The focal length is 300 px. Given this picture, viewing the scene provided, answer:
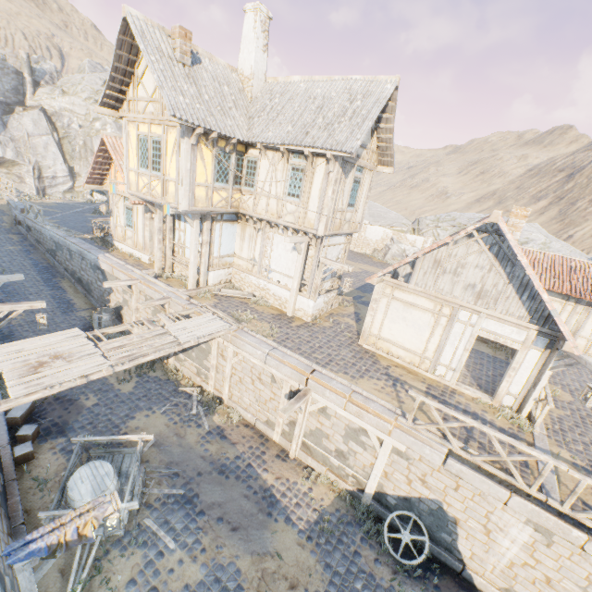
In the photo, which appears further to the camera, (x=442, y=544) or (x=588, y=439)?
(x=588, y=439)

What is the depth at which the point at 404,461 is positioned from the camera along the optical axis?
8438 mm

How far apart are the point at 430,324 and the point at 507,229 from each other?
393cm

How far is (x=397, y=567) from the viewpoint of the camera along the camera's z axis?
795 cm

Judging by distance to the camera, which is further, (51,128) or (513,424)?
(51,128)

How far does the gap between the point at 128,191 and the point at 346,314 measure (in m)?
11.7

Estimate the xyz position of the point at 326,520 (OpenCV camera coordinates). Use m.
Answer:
(0.89, 6.67, 8.80)

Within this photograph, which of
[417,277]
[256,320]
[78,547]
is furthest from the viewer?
[256,320]

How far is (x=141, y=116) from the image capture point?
1154 cm

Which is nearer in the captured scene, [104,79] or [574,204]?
[104,79]

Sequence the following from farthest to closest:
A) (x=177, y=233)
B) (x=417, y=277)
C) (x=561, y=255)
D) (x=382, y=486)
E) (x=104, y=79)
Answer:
(x=104, y=79) > (x=561, y=255) > (x=177, y=233) > (x=417, y=277) > (x=382, y=486)

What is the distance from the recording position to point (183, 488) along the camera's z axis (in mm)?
8953

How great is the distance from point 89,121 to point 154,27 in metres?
42.3

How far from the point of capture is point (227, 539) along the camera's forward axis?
313 inches

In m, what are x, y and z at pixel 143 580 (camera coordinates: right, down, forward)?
(-3.54, 6.62, 6.89)

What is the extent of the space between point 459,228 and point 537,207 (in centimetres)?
3861

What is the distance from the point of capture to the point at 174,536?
7.80 metres

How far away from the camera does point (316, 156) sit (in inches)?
444

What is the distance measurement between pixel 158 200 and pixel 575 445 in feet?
54.9

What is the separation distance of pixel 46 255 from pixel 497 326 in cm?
2589

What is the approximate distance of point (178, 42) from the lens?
10516 millimetres

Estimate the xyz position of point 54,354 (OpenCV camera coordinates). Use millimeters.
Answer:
(-6652, 1615, 8141)

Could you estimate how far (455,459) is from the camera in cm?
764
